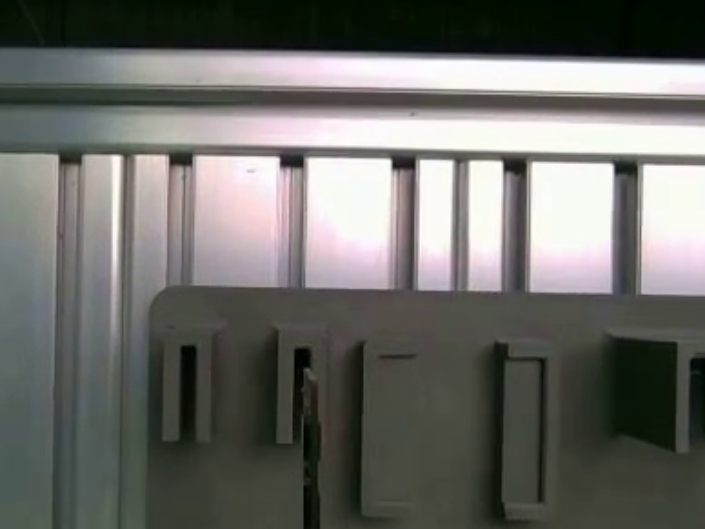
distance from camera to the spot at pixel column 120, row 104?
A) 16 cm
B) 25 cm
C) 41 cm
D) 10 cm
B)
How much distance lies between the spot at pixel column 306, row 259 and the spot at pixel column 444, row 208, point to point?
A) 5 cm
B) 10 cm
A)
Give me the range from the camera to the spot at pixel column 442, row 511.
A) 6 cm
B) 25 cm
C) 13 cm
B)
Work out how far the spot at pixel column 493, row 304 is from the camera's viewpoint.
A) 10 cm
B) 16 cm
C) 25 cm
C)
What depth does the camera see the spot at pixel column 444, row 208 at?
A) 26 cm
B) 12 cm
A)
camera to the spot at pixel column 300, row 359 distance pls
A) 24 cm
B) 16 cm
A)
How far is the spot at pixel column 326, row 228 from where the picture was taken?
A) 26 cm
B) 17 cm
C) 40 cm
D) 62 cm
A)
